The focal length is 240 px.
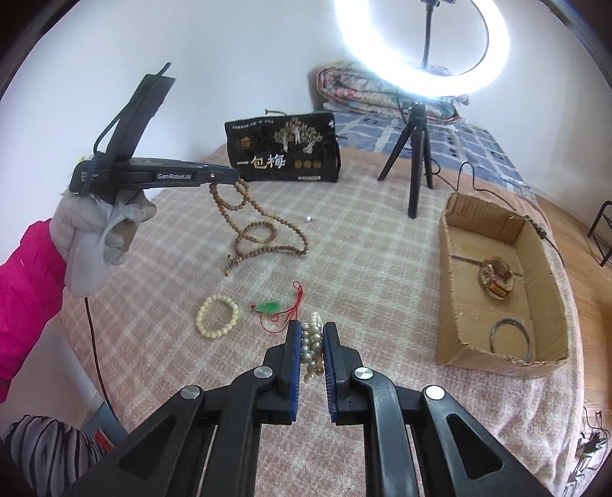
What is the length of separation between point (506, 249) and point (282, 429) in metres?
0.42

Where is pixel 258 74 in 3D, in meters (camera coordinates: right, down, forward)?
(-0.184, -0.715, 0.651)

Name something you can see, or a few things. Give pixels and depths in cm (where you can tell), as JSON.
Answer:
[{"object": "black printed bag", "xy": [283, 151], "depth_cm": 43.7}, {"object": "ring light tripod", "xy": [415, 153]}, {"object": "cream bead bracelet", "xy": [217, 315]}, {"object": "ring-shaped bangle", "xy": [511, 337]}, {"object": "strand", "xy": [264, 233]}, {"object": "white pearl necklace", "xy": [313, 346]}]

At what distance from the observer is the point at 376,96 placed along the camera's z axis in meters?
0.89

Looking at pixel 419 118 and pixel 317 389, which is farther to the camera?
pixel 419 118

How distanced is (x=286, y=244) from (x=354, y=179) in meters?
0.23

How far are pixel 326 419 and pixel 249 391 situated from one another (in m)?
0.16

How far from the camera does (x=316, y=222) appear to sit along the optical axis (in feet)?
1.23

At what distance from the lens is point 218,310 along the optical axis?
0.28 meters

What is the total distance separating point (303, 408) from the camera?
0.636 feet

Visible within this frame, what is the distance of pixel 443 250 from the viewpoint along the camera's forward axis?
272mm

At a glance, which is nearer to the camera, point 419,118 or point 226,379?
point 226,379

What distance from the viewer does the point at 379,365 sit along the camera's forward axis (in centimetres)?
21.6

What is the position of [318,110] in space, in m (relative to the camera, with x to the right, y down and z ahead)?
(0.058, -0.841, 1.079)

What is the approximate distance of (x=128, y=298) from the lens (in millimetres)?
300

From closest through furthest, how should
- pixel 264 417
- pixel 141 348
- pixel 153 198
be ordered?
pixel 264 417 → pixel 141 348 → pixel 153 198

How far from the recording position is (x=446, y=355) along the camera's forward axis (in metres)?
0.18

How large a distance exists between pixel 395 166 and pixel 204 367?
0.56m
